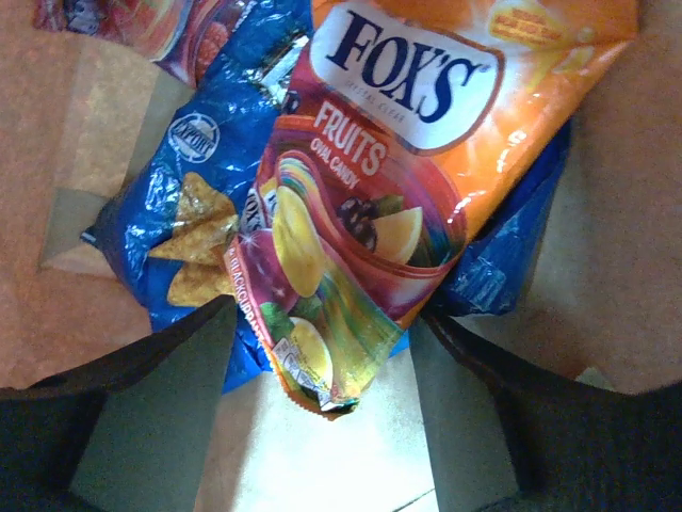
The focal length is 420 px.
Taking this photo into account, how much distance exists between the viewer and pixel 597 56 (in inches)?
3.76

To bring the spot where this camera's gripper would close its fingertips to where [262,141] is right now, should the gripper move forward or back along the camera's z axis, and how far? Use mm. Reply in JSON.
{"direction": "forward", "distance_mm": 73}

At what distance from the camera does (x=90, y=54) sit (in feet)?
0.71

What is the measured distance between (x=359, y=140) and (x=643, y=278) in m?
0.09

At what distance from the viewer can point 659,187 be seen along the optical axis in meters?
0.11

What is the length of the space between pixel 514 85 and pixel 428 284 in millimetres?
55

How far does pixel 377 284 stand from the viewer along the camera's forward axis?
0.385ft

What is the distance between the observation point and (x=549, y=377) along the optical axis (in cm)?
7.8

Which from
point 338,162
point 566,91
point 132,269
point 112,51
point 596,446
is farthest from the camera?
point 132,269

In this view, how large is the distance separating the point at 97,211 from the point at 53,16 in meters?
0.13

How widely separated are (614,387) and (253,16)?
0.20m

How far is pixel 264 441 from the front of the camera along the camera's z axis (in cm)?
23.2

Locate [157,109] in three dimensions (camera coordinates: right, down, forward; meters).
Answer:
(-0.107, -0.085, 0.244)

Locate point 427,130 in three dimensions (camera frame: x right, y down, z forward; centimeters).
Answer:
(2.3, -3.1, 10.6)

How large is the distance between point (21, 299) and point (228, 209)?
15.2 centimetres

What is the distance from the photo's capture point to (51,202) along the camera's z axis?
0.26 meters

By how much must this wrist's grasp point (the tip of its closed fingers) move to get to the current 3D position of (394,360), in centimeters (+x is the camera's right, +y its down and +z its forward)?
(2.9, 2.3, 1.7)

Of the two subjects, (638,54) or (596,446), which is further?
(638,54)

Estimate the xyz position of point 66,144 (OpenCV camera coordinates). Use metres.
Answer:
(-0.160, -0.064, 0.242)

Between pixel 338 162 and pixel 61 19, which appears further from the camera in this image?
pixel 61 19

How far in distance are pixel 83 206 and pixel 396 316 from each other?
24.7 cm

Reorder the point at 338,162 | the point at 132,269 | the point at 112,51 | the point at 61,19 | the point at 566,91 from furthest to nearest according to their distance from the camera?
the point at 132,269
the point at 112,51
the point at 61,19
the point at 338,162
the point at 566,91

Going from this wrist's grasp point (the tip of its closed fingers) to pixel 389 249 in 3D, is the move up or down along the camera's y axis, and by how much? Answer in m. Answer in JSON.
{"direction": "up", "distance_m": 0.021}

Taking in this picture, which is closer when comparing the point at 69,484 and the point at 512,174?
the point at 69,484

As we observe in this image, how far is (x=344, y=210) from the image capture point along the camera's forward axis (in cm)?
11.9

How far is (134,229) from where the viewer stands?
0.24 meters

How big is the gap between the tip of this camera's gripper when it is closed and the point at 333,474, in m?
0.09
